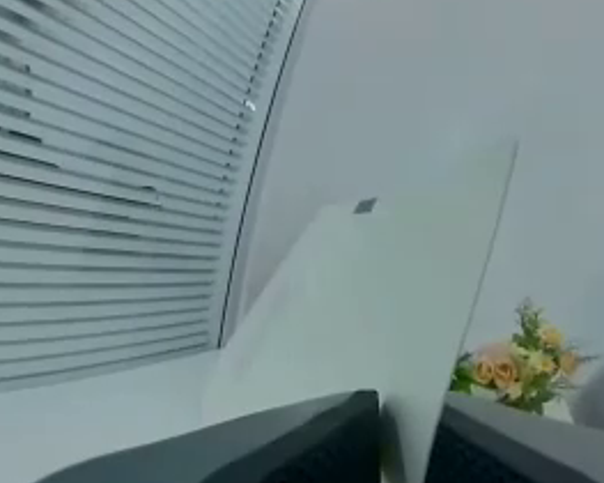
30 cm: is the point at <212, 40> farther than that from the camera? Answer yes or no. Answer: Yes.
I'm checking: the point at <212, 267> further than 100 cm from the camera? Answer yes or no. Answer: No.
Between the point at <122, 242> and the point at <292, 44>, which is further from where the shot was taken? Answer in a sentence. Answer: The point at <292, 44> is further.
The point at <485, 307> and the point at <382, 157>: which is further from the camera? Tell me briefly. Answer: the point at <382, 157>
